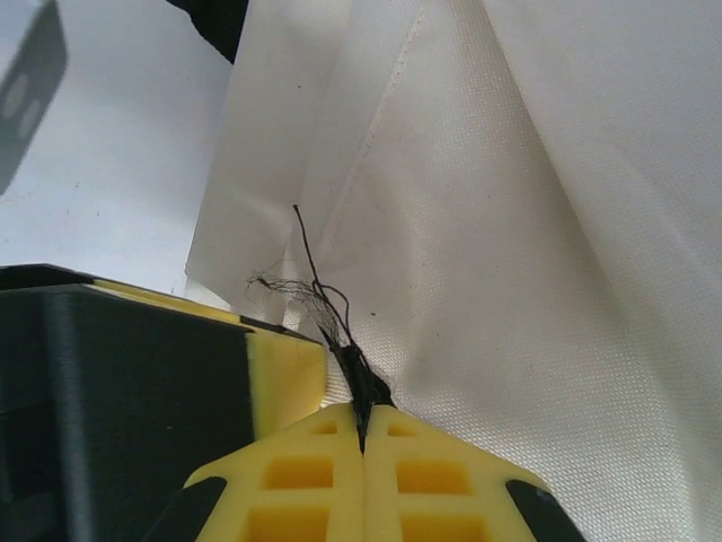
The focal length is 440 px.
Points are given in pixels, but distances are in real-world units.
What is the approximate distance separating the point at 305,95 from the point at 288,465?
0.504 ft

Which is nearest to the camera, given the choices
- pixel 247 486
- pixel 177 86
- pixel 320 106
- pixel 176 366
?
pixel 247 486

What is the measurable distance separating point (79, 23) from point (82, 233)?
120 mm

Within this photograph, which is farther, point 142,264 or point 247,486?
point 142,264

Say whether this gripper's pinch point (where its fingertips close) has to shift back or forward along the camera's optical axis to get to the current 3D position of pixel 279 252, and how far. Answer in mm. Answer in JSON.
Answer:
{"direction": "forward", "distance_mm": 101}

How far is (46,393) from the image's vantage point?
73mm

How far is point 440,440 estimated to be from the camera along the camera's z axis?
7.5 cm

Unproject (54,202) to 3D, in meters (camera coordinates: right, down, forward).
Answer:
(-0.188, -0.042, 0.272)

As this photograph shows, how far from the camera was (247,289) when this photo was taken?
7.99 inches

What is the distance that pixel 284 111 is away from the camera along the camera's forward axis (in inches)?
7.41

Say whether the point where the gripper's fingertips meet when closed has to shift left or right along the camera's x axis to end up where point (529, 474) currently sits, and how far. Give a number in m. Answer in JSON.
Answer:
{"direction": "right", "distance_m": 0.024}

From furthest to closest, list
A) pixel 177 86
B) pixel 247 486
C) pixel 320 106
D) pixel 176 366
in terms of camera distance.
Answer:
pixel 177 86, pixel 320 106, pixel 176 366, pixel 247 486

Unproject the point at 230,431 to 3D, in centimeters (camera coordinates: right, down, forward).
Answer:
(-2.6, 3.3, 8.9)

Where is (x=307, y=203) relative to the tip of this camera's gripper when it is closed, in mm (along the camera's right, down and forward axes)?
(-22, -61, 87)

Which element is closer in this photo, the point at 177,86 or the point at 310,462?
the point at 310,462

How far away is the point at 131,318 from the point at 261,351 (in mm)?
27

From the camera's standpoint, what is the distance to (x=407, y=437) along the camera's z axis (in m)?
0.08

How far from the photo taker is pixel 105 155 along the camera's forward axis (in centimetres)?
25.8

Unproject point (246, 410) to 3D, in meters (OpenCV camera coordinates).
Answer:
(-0.023, 0.029, 0.092)

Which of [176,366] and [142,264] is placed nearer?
[176,366]

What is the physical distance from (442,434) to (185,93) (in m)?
0.23

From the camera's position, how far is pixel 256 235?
0.20 meters

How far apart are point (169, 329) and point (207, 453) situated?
26 millimetres

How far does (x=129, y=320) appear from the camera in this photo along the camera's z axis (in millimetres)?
78

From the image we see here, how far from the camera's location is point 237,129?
20.0cm

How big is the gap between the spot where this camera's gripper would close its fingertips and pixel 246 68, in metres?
0.17

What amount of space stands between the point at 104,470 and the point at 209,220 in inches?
6.01
